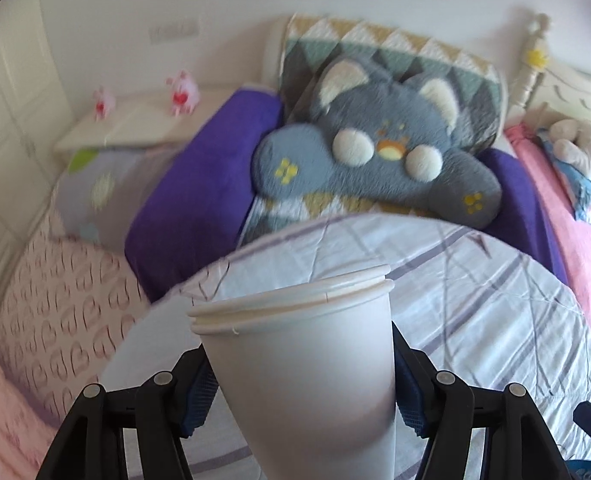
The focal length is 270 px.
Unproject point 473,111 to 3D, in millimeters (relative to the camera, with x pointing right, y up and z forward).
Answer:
(517, 388, 582)

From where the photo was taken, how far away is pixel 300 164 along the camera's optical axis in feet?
1.995

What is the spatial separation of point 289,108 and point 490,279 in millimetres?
705

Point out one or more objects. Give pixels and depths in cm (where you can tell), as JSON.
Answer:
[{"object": "white nightstand", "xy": [136, 124], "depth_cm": 83.0}, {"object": "cup", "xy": [308, 368], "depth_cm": 6.5}, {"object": "pink heart-print cover", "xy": [59, 317]}]

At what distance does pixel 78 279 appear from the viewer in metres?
0.649

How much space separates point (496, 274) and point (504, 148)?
0.686 meters

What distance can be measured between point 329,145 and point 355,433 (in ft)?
2.057

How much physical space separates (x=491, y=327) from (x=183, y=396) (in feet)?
0.725

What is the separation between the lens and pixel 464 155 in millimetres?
564

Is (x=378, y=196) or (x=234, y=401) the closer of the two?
(x=234, y=401)

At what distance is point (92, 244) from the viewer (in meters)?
0.722

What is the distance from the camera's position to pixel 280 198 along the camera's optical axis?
65.2cm

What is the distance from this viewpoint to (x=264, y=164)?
591mm

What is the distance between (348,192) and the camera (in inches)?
25.56

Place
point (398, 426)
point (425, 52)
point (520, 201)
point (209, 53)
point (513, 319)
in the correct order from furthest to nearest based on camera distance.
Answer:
point (209, 53)
point (425, 52)
point (520, 201)
point (513, 319)
point (398, 426)

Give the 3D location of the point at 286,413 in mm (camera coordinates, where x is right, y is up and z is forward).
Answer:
(-3, -51, 66)

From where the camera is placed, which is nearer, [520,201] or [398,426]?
[398,426]

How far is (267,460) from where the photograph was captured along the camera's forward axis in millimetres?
76
